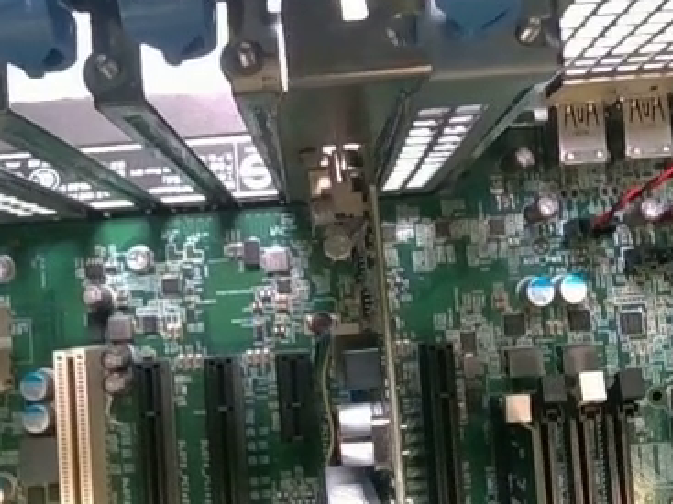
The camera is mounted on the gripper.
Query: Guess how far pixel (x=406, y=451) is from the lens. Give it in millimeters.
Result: about 208 mm
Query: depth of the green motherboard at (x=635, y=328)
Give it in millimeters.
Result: about 211 mm
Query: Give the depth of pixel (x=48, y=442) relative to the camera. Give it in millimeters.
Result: about 204 mm
